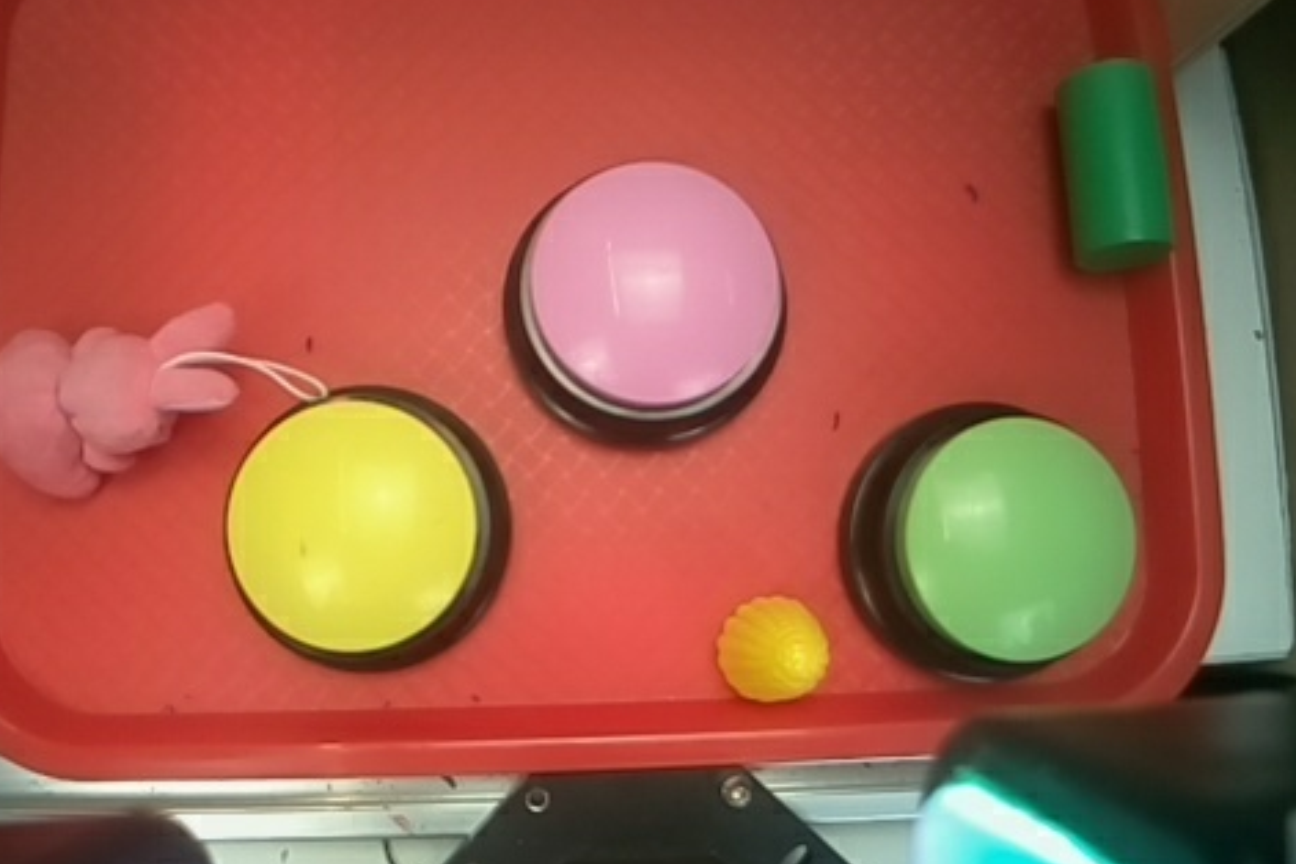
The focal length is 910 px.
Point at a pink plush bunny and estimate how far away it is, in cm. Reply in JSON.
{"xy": [72, 416], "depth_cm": 25.3}
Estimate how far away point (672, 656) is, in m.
0.282
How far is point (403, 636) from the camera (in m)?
0.253
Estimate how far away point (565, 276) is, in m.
0.258
